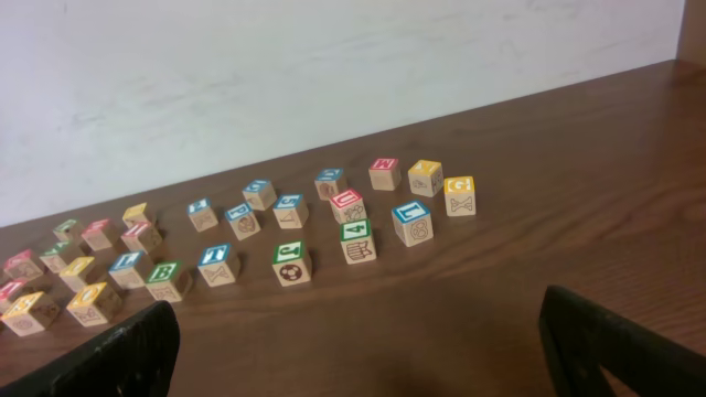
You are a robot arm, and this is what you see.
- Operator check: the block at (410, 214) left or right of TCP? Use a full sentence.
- From the hand's current position, the block at (410, 214) is to the right.
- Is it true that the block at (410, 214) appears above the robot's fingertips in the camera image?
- Yes.
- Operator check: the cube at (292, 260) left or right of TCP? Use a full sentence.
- From the hand's current position, the cube at (292, 260) is to the left.
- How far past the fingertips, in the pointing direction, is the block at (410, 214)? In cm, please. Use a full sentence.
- For the fingertips to be even with the block at (410, 214), the arm must advance 24.1 centimetres.
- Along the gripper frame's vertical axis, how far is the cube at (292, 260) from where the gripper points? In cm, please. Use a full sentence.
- In the gripper frame, the vertical correction needed to align with the cube at (292, 260) is 12.3 centimetres down.
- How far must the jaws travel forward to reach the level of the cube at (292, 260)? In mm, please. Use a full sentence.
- Along the tool axis, the cube at (292, 260) sits beyond the tool tip by 209 millimetres.
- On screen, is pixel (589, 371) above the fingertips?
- No.
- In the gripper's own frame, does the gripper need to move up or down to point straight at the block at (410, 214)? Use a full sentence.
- In the end effector's frame, pointing straight at the block at (410, 214) requires the gripper to move down.
